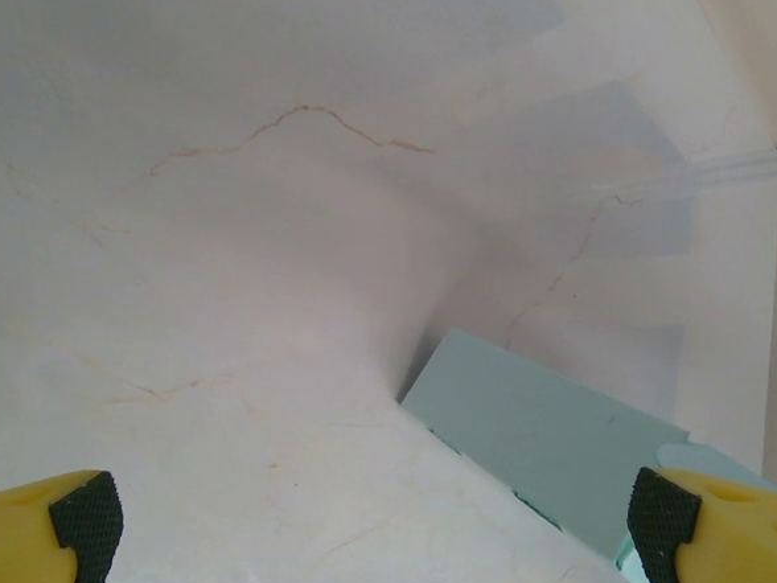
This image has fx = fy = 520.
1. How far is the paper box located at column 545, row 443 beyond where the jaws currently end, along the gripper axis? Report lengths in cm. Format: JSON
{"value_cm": 6.4}
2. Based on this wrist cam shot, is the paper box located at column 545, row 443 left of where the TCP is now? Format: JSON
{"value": false}
